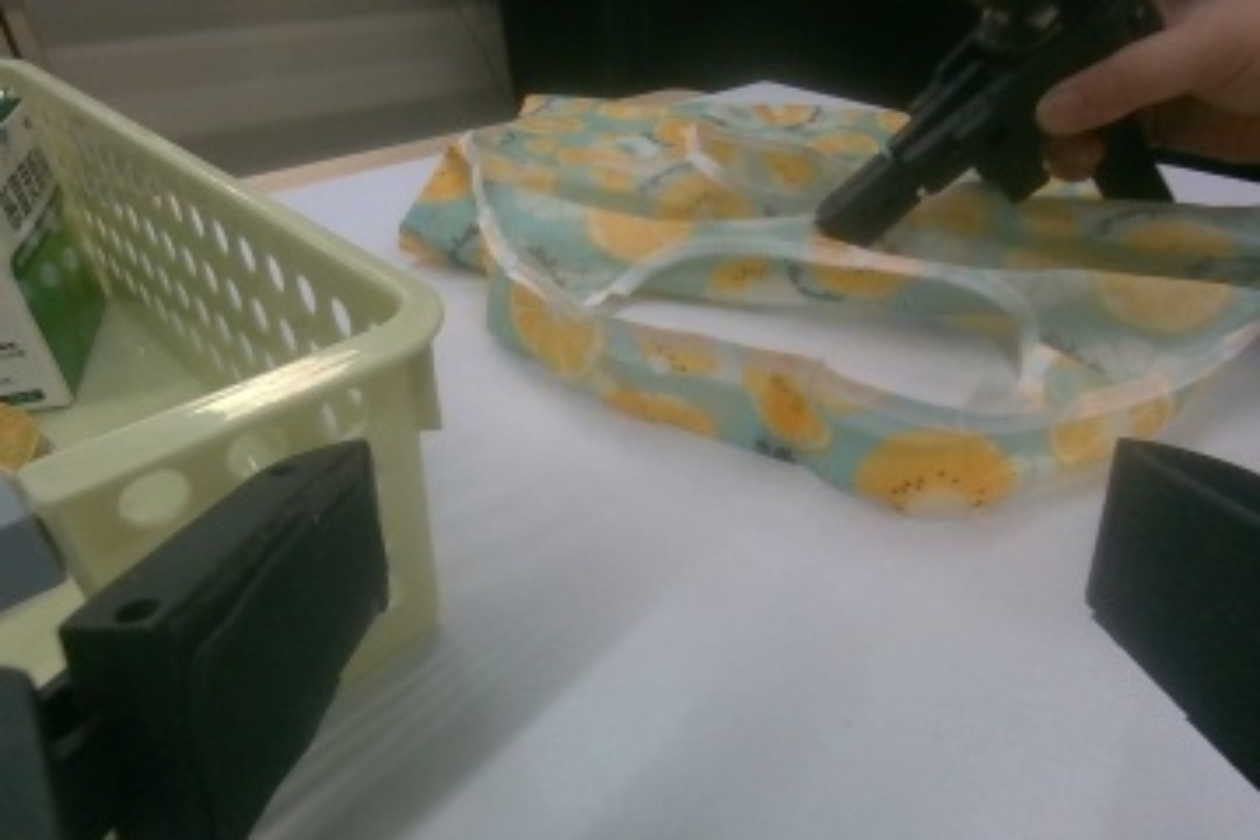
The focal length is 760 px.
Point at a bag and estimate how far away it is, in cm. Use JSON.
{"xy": [610, 201], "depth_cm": 34.0}
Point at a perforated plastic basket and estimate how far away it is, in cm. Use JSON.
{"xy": [264, 341], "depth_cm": 19.3}
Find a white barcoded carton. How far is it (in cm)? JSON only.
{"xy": [12, 302], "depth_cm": 21.7}
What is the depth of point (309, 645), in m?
0.07
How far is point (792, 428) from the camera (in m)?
0.23
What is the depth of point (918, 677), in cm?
17.5
